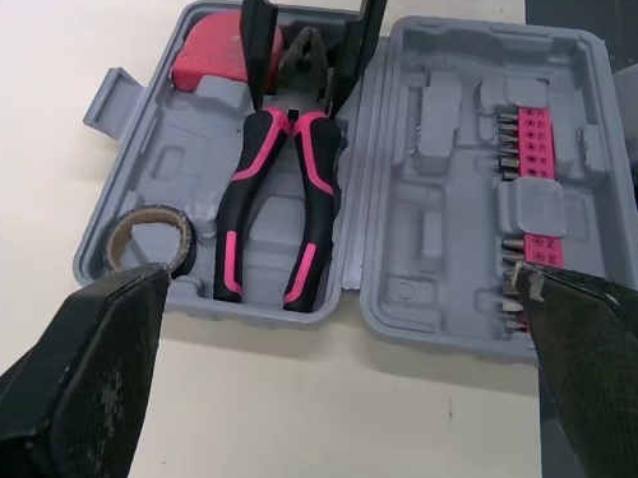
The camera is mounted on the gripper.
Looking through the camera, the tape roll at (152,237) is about twenty-four centimetres away.
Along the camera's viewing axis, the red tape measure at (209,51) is twenty-eight centimetres out.
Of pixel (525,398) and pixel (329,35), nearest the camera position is pixel (525,398).
